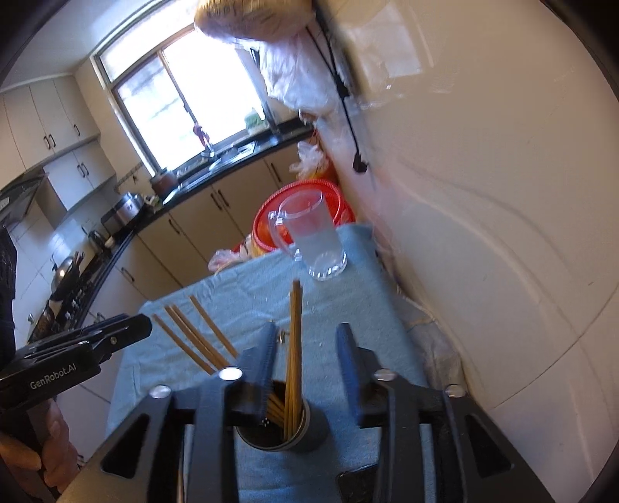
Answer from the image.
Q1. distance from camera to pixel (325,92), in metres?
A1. ~0.432 m

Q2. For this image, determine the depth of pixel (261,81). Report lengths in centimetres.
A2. ~132.6 cm

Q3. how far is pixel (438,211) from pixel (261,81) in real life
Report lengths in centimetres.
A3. ~172.2 cm

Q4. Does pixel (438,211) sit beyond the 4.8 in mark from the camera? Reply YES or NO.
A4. YES

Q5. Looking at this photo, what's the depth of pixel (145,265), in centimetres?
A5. ~144.7 cm

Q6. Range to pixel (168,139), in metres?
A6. ~1.599 m

